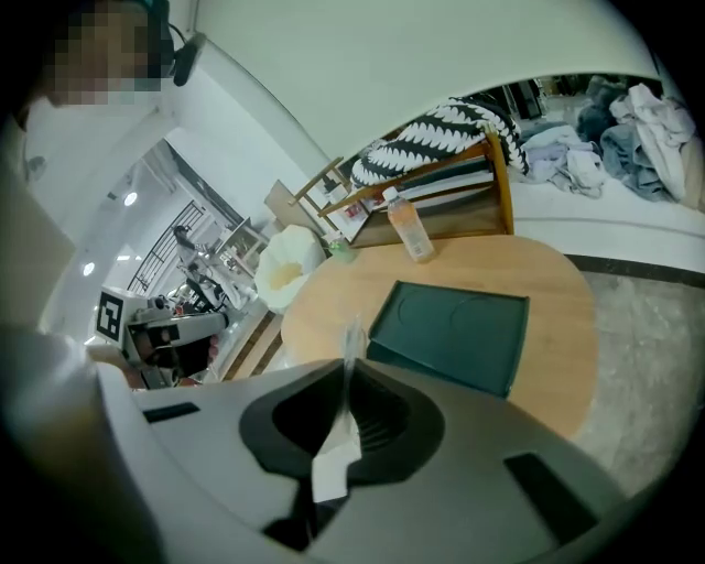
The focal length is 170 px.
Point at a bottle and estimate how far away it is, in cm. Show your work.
Location: (408, 226)
Endpoints: (394, 229), (419, 217)
Size in pixels = √((419 - 394)² + (229 - 217)²) = 28 px
Real size ≈ 6.5 cm
Distance from the camera = focal length · real size / size in pixels = 170 · 6.5 / 28 = 39.5 cm
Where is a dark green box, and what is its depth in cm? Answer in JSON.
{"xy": [452, 329], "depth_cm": 23.8}
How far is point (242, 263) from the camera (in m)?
1.916
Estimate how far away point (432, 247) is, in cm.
42.0
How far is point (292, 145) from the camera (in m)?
0.872
